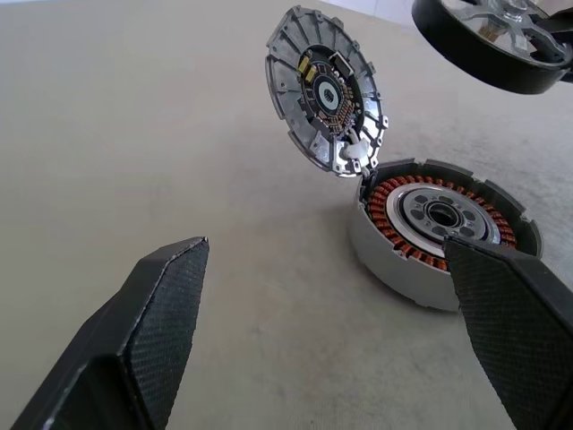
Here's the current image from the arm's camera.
- Depth to the spot at pixel column 326, row 155, please. [mm] Roughly is fine.
- Looks like 167 millimetres.
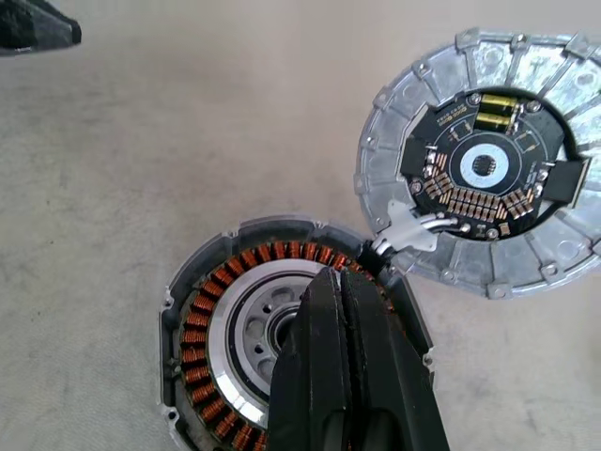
- Depth to the spot at pixel column 307, row 292, please. [mm] Roughly is fine.
- Looks like 87 millimetres.
